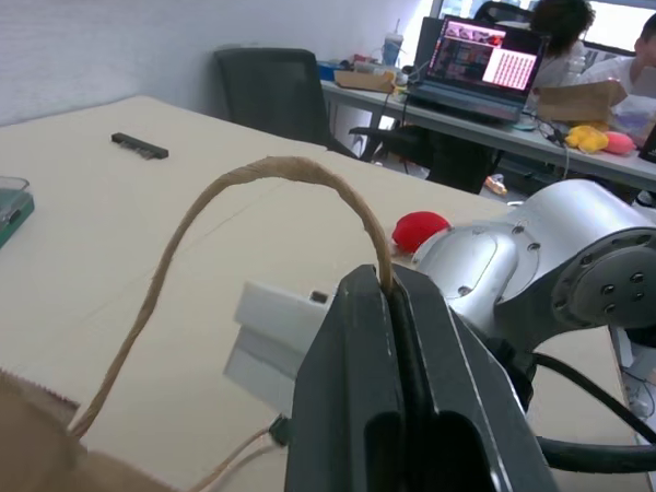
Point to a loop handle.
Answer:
(280, 170)

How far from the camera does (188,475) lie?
244mm

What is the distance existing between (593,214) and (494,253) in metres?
0.046

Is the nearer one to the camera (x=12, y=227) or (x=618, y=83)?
(x=12, y=227)

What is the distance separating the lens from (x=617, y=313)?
0.648 feet

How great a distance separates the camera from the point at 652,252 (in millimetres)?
183

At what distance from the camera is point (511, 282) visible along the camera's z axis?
0.195 metres

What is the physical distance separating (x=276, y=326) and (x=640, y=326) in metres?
0.181

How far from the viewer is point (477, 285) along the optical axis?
0.625 feet

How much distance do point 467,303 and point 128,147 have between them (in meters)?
0.628

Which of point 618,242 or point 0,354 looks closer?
point 618,242

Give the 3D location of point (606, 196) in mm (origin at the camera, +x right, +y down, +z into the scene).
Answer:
(133, -24, 203)

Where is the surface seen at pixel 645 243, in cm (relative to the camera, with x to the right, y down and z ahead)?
(13.9, -0.1, 18.6)

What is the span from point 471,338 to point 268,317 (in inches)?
3.31

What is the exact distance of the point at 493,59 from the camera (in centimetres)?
144.3

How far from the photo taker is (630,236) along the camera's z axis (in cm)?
18.2

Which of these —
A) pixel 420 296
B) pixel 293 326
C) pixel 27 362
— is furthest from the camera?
pixel 27 362

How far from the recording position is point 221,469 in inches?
9.86
